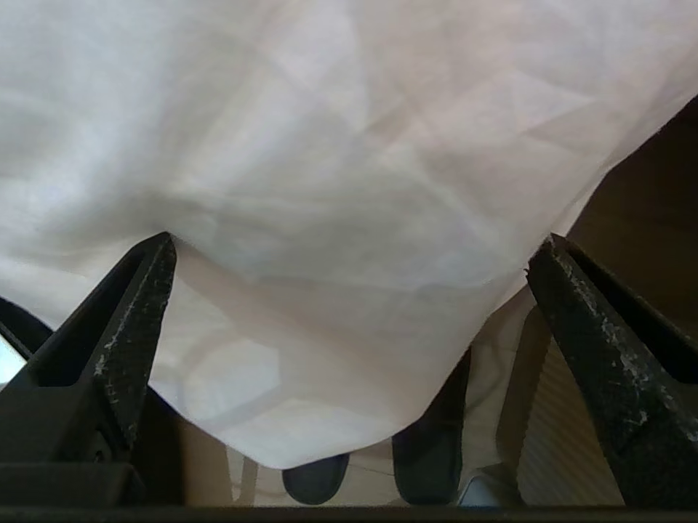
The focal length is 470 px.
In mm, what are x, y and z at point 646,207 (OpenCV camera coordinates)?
(366, -67, 598)

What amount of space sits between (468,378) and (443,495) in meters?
0.152

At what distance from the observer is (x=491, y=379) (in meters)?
0.612

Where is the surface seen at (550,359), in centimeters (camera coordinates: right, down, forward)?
(21.2, 10.4, 50.6)

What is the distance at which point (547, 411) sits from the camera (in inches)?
19.43

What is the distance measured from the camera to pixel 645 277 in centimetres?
60.4

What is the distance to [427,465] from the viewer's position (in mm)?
596

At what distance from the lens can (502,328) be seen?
1.986 ft

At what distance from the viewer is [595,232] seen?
60.4 centimetres

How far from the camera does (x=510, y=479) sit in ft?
1.900

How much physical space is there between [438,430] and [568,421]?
7.10 inches

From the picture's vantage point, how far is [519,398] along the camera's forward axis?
571mm

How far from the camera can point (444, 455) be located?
596 mm

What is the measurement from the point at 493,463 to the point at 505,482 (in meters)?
0.031

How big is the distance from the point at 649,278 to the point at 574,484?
11.97 inches

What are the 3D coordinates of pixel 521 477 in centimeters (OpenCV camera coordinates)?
(18.7, 23.6, 51.9)

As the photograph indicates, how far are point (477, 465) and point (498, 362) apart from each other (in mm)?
135

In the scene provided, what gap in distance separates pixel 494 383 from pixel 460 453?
0.325ft
